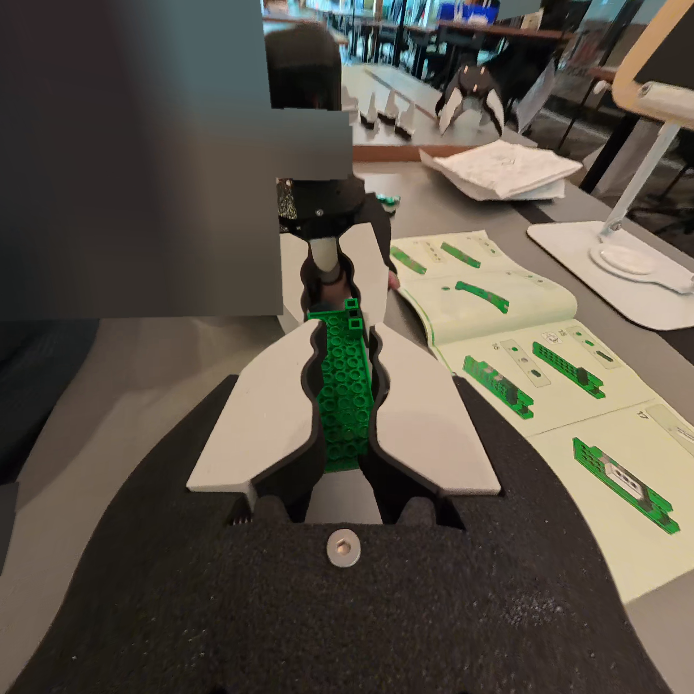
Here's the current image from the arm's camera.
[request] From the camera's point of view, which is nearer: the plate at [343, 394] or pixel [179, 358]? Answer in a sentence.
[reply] The plate at [343, 394] is nearer.
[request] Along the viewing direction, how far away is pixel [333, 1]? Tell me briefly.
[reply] 408.1 cm from the camera.
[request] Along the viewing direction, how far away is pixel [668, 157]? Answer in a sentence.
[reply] It's about 291.7 cm away.
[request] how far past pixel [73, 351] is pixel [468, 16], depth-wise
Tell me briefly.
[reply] 240.6 cm more distance.
